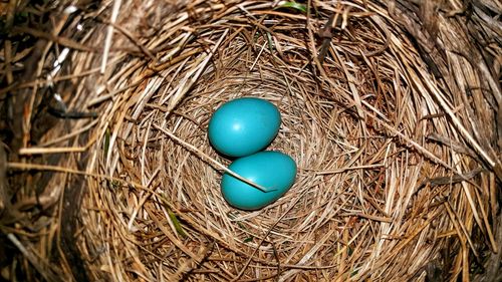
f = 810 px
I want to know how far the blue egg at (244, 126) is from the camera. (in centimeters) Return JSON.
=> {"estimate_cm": 30.2}
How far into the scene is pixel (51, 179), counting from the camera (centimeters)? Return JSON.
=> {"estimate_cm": 25.3}
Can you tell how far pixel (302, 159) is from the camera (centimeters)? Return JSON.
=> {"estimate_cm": 33.3}
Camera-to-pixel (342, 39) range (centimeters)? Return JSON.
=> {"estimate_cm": 29.3}
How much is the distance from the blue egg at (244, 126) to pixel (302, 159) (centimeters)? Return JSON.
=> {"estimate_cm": 4.1}
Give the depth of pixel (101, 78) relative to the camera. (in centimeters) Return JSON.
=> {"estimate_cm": 25.8}
